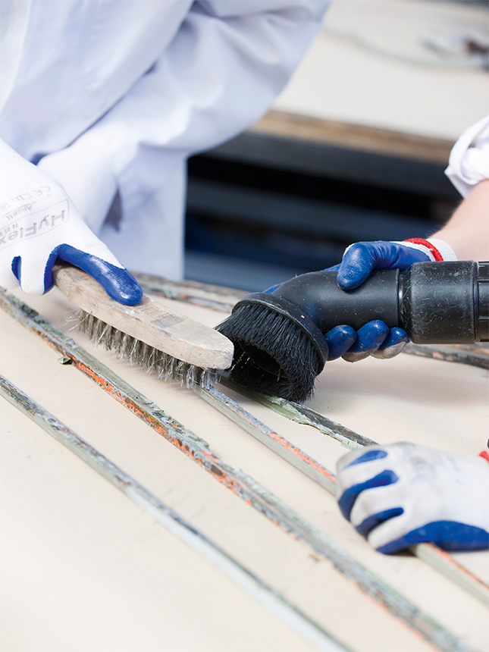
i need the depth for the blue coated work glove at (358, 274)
~0.622 metres.

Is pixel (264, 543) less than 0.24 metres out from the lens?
No.

